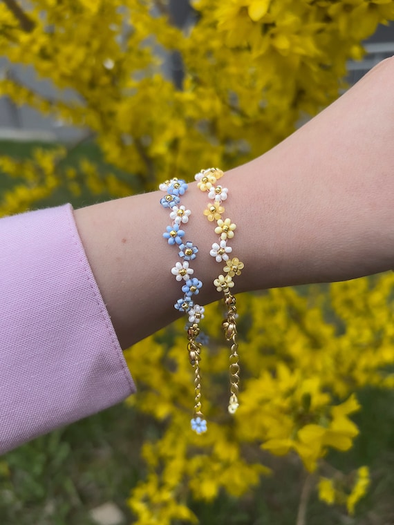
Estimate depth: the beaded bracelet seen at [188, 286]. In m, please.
That's 0.284 meters.
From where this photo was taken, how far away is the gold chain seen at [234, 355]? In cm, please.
Maybe 30.2 centimeters.
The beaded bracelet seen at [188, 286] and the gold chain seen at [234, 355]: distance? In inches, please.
About 1.7 inches.
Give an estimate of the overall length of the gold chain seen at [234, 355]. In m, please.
Around 0.057 meters, longest side.
